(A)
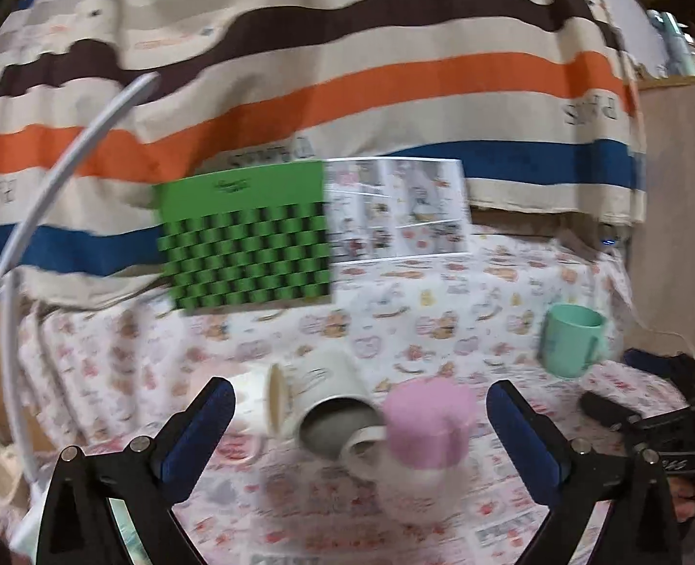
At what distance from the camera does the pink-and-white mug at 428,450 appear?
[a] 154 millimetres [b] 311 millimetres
a

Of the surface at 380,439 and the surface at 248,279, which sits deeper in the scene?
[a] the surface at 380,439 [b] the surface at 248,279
b

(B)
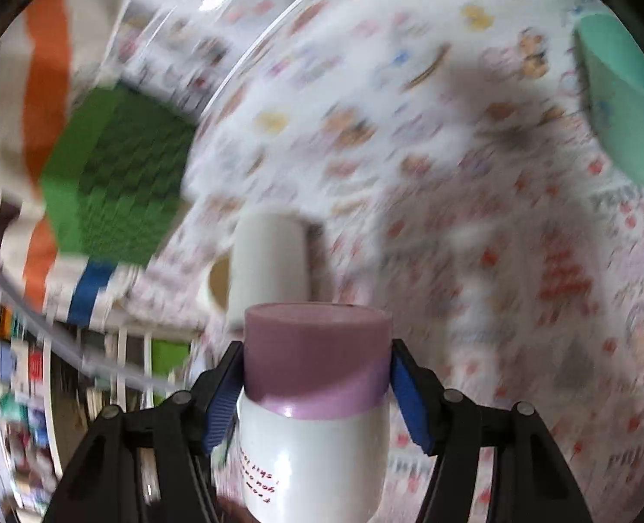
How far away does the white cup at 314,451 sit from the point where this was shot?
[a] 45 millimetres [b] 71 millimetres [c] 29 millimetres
b

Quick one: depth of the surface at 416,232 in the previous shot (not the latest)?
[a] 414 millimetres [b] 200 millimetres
a

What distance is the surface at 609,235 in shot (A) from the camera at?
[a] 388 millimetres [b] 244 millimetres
a

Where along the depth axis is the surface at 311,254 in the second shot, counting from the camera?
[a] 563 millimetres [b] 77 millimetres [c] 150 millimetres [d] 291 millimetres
d

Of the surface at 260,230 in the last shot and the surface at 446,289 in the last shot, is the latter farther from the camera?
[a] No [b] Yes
a

